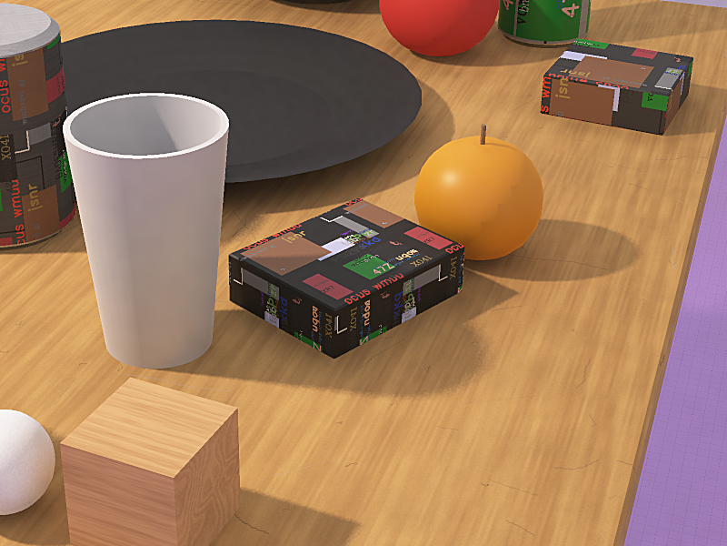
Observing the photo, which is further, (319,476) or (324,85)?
(324,85)

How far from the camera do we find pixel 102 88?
0.89 metres

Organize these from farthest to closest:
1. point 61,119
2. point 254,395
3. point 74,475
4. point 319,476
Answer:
point 61,119
point 254,395
point 319,476
point 74,475

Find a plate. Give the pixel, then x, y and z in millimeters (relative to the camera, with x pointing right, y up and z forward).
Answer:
(259, 86), at (-68, 122, 905)

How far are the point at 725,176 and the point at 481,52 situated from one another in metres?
1.39

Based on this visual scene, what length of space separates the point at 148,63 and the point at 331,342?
370mm

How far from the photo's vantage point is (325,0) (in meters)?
1.05

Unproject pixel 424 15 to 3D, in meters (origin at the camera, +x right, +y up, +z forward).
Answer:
(0.041, 0.173, 0.928)

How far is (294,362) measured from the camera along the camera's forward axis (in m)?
0.63

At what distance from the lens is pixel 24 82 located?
0.67 meters

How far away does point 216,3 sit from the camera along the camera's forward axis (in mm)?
1064

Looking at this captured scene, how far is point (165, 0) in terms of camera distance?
106.7cm

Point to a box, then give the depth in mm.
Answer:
(617, 85), 857 mm

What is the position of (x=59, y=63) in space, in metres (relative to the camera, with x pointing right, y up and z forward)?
(-0.153, 0.105, 0.694)

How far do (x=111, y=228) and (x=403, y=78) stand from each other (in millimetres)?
347

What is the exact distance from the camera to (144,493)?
1.595 feet

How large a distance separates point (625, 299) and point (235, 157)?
0.25 metres

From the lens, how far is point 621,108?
33.95 inches

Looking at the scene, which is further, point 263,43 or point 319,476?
point 263,43
